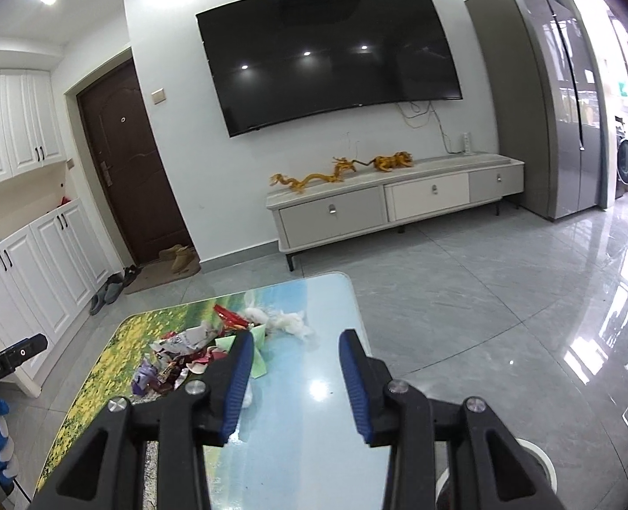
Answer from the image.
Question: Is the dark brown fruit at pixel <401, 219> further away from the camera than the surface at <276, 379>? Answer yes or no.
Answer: I can't spot any dark brown fruit.

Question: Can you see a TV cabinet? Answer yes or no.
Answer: yes

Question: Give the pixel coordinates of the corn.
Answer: I can't spot any corn.

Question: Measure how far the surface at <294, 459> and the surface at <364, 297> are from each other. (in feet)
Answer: 3.3 feet

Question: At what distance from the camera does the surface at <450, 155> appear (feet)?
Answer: 5.4 feet

